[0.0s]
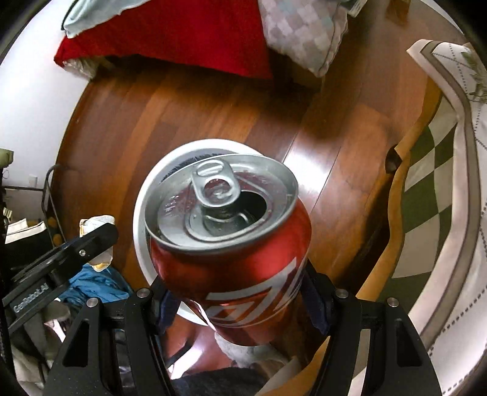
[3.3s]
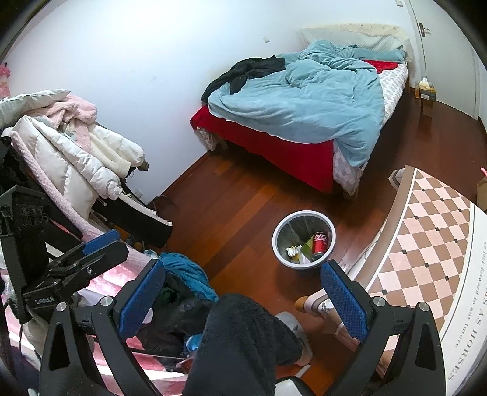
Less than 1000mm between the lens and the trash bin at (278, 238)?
Yes.
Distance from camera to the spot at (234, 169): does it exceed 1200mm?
Yes.
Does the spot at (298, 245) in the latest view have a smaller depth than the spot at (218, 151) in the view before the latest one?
No.
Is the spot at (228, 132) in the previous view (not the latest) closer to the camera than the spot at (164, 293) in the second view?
Yes.
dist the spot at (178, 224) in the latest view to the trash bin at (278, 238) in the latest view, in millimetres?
995mm.
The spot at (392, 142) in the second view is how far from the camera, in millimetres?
1054mm.
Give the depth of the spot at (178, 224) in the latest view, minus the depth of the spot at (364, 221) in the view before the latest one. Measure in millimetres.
1079mm.
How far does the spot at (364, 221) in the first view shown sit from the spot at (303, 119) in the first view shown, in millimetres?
318mm.
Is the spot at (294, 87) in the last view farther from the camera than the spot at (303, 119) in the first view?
Yes.
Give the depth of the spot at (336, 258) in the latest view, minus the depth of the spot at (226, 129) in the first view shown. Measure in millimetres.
302mm.
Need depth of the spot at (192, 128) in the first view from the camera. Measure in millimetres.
554mm.
